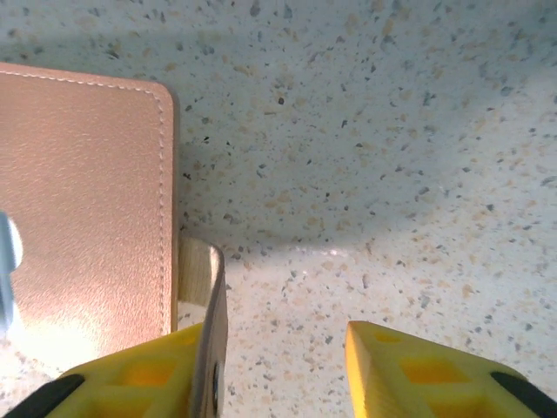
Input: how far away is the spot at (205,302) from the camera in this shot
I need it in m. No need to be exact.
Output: Approximately 0.13m.
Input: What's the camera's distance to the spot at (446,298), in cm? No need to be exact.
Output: Its depth is about 14cm.
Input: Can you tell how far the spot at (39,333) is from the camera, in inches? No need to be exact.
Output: Maybe 5in.
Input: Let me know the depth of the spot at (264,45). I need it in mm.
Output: Approximately 105mm.
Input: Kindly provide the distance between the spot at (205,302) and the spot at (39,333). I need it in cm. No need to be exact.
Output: About 6cm apart.
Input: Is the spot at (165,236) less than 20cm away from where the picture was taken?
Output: Yes
